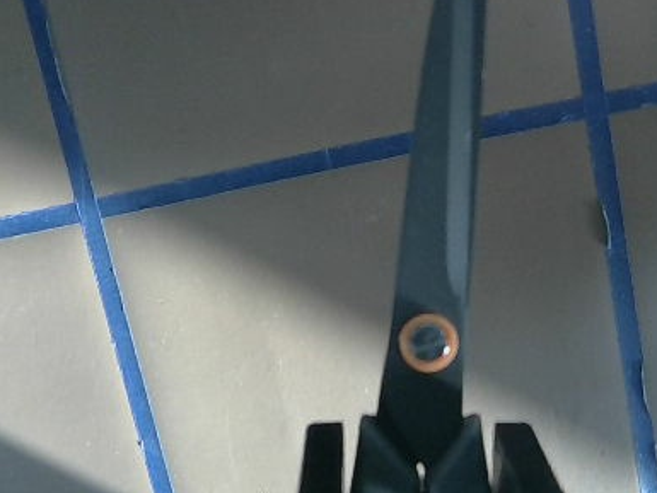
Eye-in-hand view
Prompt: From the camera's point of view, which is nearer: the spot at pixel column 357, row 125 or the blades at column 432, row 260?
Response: The blades at column 432, row 260 is the nearer one.

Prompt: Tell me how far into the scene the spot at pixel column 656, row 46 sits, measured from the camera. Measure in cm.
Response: It's about 33.8 centimetres away.

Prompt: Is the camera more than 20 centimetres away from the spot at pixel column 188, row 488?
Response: yes

